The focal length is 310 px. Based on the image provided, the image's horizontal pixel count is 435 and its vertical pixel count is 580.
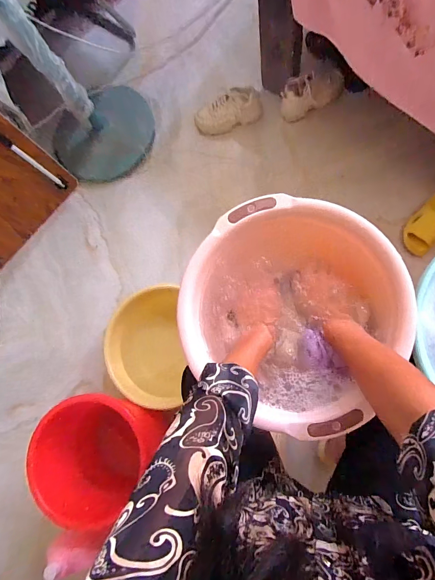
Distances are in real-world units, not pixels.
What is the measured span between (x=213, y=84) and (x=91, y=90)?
495 mm

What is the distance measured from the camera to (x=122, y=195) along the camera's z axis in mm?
1281

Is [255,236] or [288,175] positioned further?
[288,175]

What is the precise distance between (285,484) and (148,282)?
0.817 m

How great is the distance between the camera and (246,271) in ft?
1.829

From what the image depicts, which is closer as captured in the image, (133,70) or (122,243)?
(122,243)

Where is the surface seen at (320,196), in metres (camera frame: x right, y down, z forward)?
(0.395, -0.348, 1.180)

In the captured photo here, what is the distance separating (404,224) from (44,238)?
4.298 feet

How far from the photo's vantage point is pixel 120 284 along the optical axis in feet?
3.856

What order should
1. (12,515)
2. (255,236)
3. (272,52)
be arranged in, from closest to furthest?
(255,236), (272,52), (12,515)

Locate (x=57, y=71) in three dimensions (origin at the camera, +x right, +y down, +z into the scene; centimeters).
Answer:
(-47.4, -65.3, 103.7)

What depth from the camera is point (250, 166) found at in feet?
3.945

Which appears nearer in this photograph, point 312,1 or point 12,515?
point 312,1

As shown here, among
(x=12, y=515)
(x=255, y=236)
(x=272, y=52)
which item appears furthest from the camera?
(x=12, y=515)

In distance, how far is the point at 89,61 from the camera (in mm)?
1243

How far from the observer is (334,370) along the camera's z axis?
1.619 ft

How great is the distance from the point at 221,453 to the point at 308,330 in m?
0.259

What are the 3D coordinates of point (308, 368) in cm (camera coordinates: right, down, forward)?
(15.0, 13.1, 49.7)

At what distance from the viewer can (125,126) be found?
1290 mm

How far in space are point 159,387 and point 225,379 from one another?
76.6 cm

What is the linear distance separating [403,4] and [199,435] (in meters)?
0.917

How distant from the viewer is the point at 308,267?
558 mm

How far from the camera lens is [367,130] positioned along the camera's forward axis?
3.504 ft
